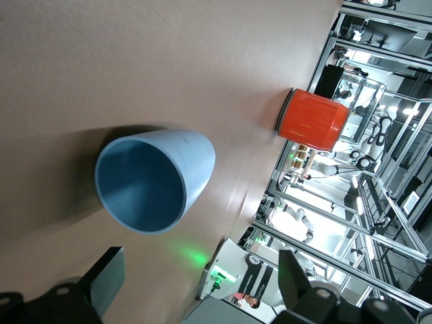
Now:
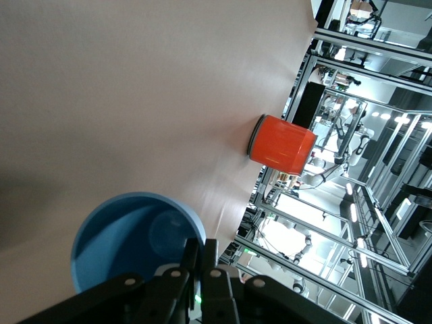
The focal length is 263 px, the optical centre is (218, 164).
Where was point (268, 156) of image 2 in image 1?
[298, 131]
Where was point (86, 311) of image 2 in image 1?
on the gripper
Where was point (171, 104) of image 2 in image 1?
[236, 43]
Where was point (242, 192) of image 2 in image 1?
[265, 171]
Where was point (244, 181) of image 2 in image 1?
[268, 160]
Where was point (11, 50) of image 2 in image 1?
out of view
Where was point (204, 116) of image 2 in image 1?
[255, 70]
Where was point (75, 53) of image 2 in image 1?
out of view
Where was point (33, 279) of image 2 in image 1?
[107, 217]
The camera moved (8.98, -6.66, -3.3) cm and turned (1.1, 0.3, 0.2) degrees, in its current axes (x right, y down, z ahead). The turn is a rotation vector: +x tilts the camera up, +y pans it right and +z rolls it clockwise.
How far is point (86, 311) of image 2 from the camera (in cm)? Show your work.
Same point in image 1: it moves with the camera, so can't triangulate
Depth ~ 9.2 cm
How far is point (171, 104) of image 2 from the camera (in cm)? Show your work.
Same point in image 1: (236, 43)
Lens distortion: small
With the camera's turn undone = (236, 43) rotated by (-1.1, -0.3, -0.2) degrees = (234, 49)
Disparity in x = 234 - 171 = 63 px
Pixels from centre = 234 - 218 = 16 px
Depth = (focal length * move right - pixels from centre * move ahead) / disparity = (263 * 8.98 - 16 * (-3.3)) / 63 = (2361.74 - (-52.8)) / 63 = 2414.54 / 63 = 38.3 cm
